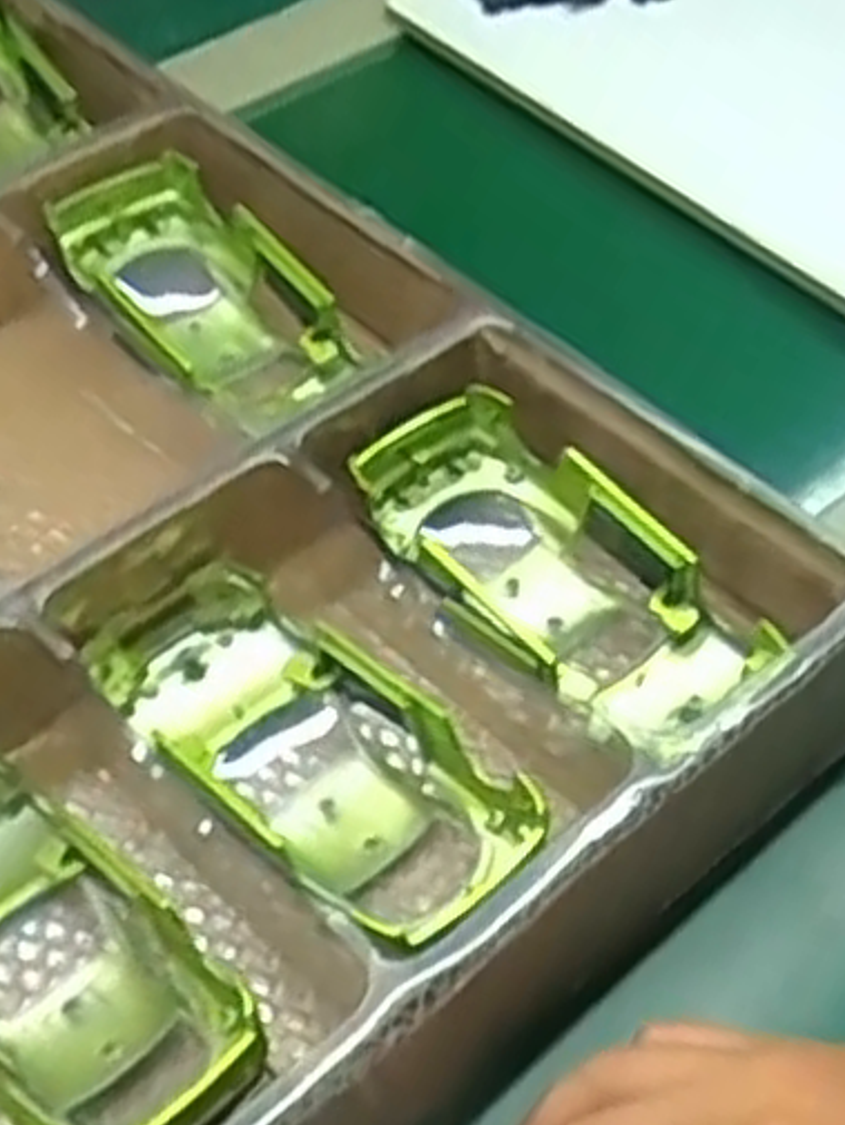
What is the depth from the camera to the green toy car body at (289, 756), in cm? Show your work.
Opposite edges: (149, 605), (488, 895)
Actual size across the view ≈ 11.2 cm
Apparent size = √((488 − 149)² + (895 − 605)²) = 446 px
Focal length ≈ 1470 px
Distance from the camera = focal length × actual size / apparent size = 1470 × 11.2 / 446 = 36.9 cm
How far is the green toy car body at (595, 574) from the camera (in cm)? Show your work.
Opposite edges: (395, 425), (722, 718)
Actual size across the view ≈ 11.9 cm
Apparent size = √((722 − 395)² + (718 − 425)²) = 439 px
Distance from the camera = focal length × actual size / apparent size = 1470 × 11.9 / 439 = 39.8 cm
